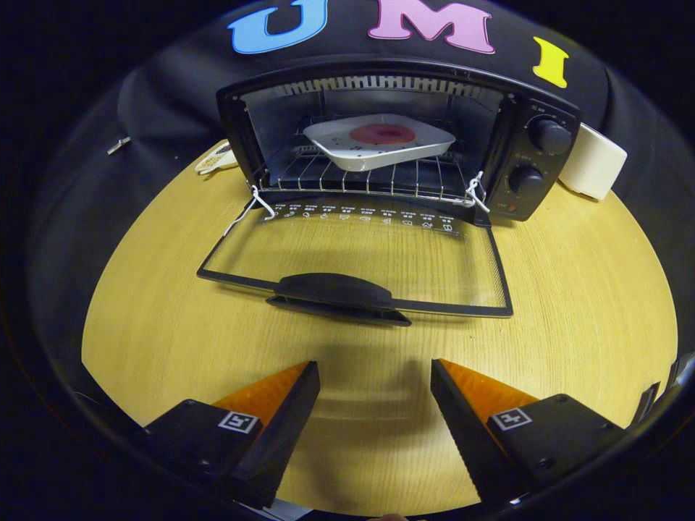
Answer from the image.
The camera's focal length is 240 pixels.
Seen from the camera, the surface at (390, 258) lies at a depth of 22.7 cm.
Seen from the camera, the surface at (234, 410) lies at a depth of 7.8 cm.
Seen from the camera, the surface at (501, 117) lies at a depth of 13.2 cm.
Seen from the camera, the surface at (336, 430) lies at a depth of 13.6 cm.
